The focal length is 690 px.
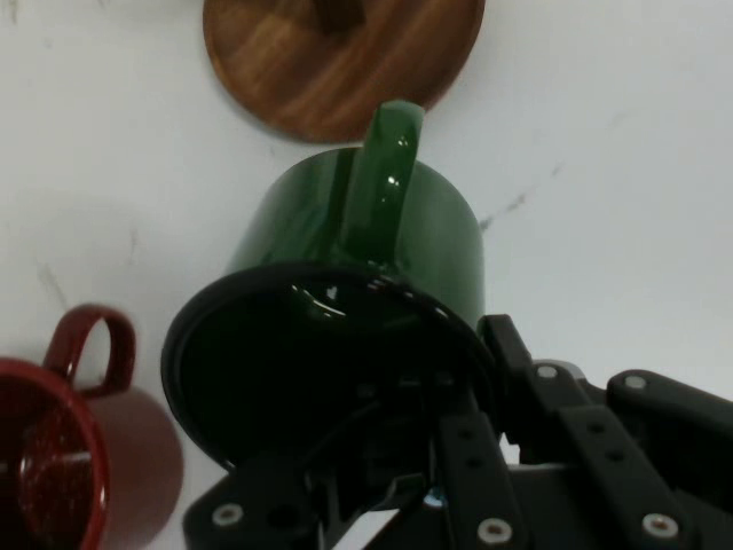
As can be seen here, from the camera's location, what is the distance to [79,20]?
0.386 m

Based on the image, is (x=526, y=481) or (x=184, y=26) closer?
(x=526, y=481)

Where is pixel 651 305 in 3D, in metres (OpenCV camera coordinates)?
(0.128, 0.014, 0.314)

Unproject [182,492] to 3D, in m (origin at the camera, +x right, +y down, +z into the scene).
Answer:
(-0.086, 0.101, 0.325)

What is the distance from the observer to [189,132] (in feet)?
1.188

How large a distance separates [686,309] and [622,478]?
23.5 centimetres

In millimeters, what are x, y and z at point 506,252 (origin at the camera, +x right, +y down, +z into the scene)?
(66, -10, 327)

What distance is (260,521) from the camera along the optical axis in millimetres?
108

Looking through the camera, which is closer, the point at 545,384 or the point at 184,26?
the point at 545,384

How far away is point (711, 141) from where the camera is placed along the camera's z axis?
0.326 m

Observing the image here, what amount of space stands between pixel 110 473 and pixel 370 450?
6.01 inches

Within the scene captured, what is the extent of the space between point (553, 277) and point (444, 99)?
10.4 centimetres

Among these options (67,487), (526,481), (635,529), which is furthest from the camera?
(67,487)

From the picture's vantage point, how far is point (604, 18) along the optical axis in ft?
1.141

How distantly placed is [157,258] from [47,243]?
0.059 m

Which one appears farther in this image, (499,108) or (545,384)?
(499,108)

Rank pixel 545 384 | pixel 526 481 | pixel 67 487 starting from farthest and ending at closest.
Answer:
1. pixel 67 487
2. pixel 545 384
3. pixel 526 481

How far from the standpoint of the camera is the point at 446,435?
12.0 cm

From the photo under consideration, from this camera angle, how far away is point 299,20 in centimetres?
35.7

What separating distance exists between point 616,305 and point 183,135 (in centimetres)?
23.0

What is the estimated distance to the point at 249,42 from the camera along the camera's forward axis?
357 millimetres

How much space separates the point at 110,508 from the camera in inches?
10.08

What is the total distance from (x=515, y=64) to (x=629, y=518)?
0.291m
